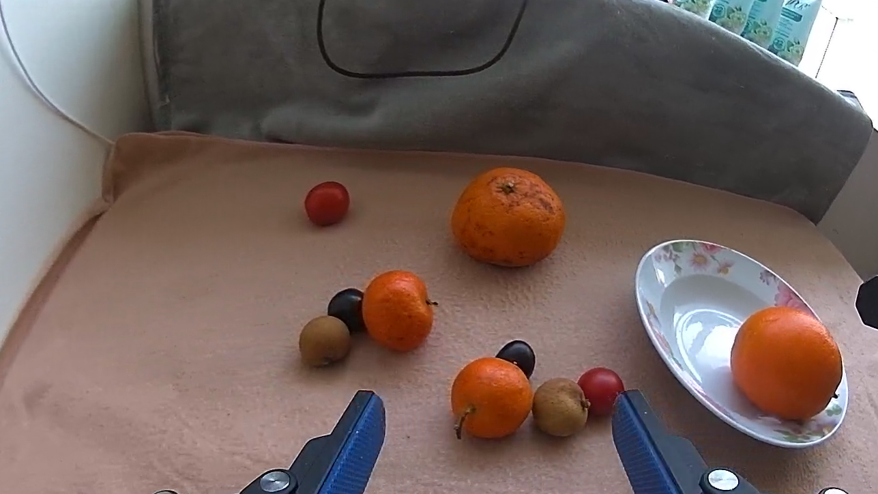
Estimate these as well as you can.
1. In the picture, is the large tangerine at [507, 217] further left or further right than the flowered white plate at [685, 299]?
left
2. From the viewpoint of the camera, is the big orange at [787, 364] to the right or left of the small mandarin at [492, 398]?
right
3. When the flowered white plate at [685, 299] is moved to the cherry tomato at [601, 382], is the motion up or down in the image?
down
4. Can you tell whether the flowered white plate at [685, 299] is farther from the camera or closer to it than the brown fruit at [560, 408]?
farther
5. I'm trying to figure out the layout here. Is the cherry tomato at [601, 382] on the left or the right of the big orange at [787, 364] in the photo?
left
6. To get to the big orange at [787, 364], which way along the depth axis does the flowered white plate at [685, 299] move, closer to the camera or farther from it?
closer
7. For the brown fruit at [560, 408] to end up at the big orange at [787, 364], does it shift right or left?
right
